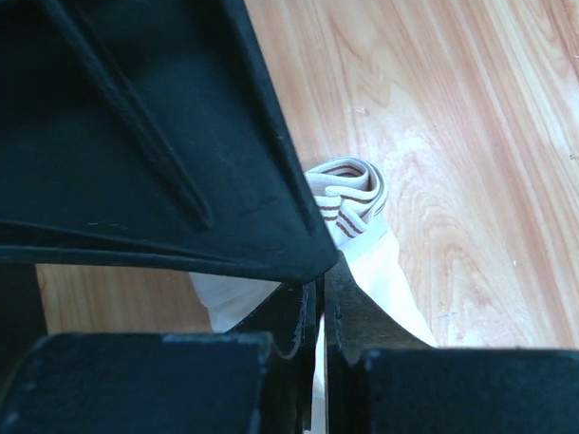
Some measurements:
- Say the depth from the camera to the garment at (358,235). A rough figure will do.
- approximately 0.17 metres
